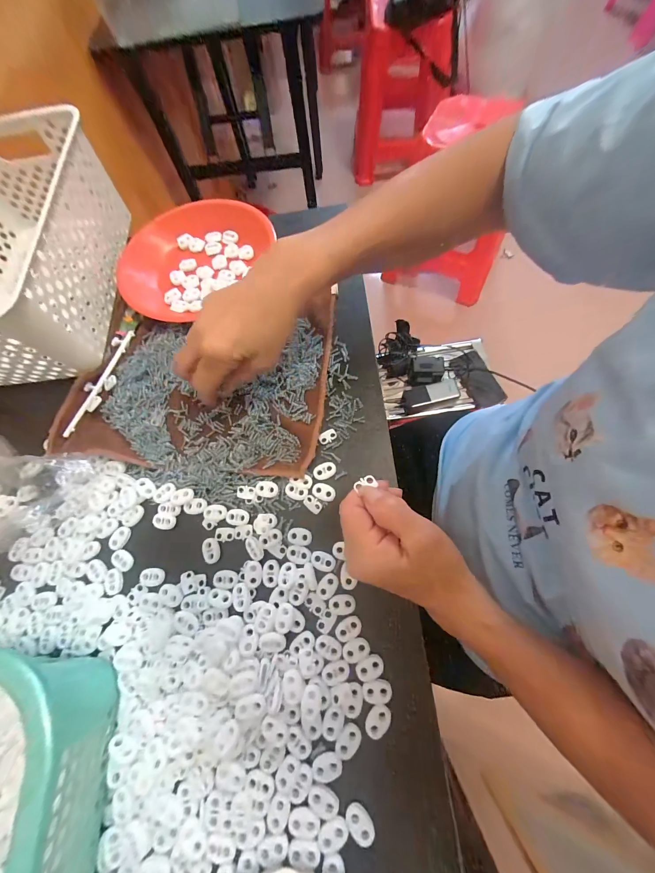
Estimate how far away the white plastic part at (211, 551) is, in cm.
27.9
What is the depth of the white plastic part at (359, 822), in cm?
20.9
